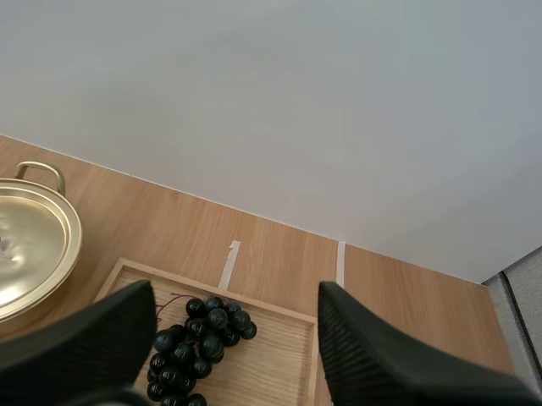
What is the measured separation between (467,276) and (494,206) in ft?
0.56

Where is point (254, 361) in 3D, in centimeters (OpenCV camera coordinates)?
(-2.2, 18.0, 37.9)

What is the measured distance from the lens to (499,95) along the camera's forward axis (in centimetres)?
32.8

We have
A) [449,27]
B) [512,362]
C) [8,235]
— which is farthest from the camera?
[512,362]

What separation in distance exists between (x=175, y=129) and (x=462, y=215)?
1.344 ft

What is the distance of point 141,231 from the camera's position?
0.46 meters

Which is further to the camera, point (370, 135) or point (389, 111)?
point (370, 135)

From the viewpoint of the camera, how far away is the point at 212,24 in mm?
325

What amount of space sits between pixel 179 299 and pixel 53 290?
135 millimetres

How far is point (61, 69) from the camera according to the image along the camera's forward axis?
39.5 centimetres

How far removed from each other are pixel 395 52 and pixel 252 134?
0.19m

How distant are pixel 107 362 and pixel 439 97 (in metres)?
0.37

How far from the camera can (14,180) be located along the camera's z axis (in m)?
0.37

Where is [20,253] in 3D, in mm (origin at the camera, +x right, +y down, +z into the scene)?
(-250, 47, 322)

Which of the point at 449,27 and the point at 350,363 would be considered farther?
the point at 449,27

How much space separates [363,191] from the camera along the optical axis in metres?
0.45

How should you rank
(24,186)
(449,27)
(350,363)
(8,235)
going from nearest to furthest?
(350,363) < (449,27) < (8,235) < (24,186)

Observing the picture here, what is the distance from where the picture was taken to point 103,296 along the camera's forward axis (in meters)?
0.37

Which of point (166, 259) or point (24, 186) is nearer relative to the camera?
point (24, 186)

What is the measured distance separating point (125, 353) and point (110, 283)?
1.035 feet

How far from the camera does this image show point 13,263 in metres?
0.32

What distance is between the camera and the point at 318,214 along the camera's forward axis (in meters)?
0.51

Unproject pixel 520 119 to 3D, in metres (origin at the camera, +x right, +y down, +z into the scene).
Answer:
(0.261, -0.092, 0.343)
